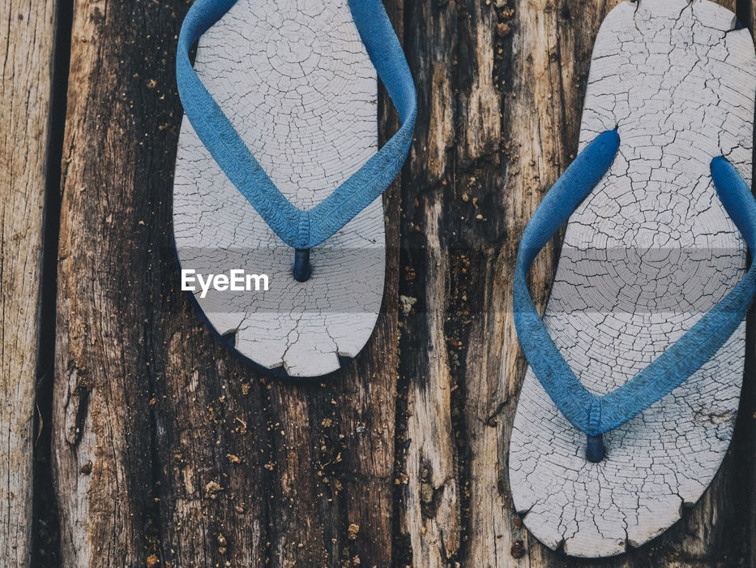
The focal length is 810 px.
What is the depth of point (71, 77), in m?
0.410
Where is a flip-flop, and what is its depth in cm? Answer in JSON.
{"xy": [642, 282], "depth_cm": 39.5}
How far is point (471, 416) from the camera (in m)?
0.391
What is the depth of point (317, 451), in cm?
38.4
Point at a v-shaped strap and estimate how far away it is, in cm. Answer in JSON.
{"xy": [676, 355], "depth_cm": 36.0}
